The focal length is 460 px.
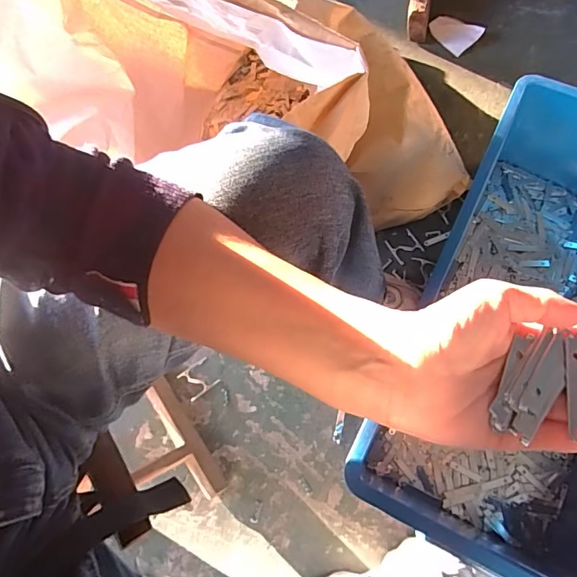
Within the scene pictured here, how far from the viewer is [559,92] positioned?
1.951 feet

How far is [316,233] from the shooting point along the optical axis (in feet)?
0.970

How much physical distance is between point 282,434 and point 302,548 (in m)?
0.151

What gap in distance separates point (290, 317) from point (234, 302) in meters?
0.030

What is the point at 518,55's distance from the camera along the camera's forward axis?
0.875 meters

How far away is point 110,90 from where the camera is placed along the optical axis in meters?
0.629

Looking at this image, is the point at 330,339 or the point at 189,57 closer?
the point at 330,339

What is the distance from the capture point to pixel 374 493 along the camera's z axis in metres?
0.467

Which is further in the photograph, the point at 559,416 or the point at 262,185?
the point at 262,185

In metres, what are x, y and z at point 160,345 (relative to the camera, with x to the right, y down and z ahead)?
(-0.090, 0.040, 0.343)

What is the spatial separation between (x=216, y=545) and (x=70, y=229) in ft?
1.889

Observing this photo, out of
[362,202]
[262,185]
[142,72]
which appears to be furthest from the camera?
[142,72]

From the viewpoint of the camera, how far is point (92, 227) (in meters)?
0.247

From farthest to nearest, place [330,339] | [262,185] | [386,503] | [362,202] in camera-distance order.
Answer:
[386,503] > [362,202] > [262,185] > [330,339]

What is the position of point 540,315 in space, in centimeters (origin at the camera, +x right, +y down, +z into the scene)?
(12.5, 1.4, 21.4)

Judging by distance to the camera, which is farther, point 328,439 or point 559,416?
point 328,439

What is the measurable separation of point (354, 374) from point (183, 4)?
1.375 ft

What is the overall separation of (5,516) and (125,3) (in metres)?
0.659

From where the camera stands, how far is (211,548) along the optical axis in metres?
0.671

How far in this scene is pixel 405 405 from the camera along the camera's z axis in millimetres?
198

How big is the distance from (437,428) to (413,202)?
595 mm

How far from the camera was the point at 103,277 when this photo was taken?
249mm

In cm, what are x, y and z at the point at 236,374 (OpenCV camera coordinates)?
(-7.9, 13.6, 74.7)
